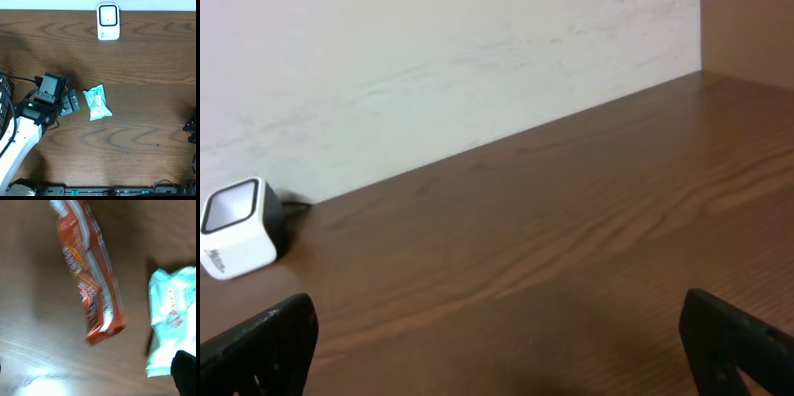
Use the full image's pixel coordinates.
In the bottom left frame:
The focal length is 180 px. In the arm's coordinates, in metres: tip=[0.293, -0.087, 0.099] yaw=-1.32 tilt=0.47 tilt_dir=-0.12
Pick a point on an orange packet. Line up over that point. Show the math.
Orange packet: pixel (91, 276)
Going straight down, the gripper lands at: (65, 325)
Gap right in the image ≈ 0.023 m
Gap up in the image ≈ 0.053 m
Image right, in the arm's axes = (cos(yaw), sin(yaw)) = (cos(-1.32), sin(-1.32)) = (0.248, -0.969)
Image up, in the arm's axes = (-sin(yaw), cos(yaw)) = (0.969, 0.248)
Move = gap right * image right + gap up * image up = 0.023 * (0.248, -0.969) + 0.053 * (0.969, 0.248) = (0.057, -0.009) m
Goal = tip + move = (0.293, -0.087) + (0.057, -0.009) = (0.350, -0.096) m
Distance to move = sqrt(0.057^2 + (-0.009)^2) = 0.058 m
Lined up before moving (within 0.02 m)? 0.058 >= 0.02, so no
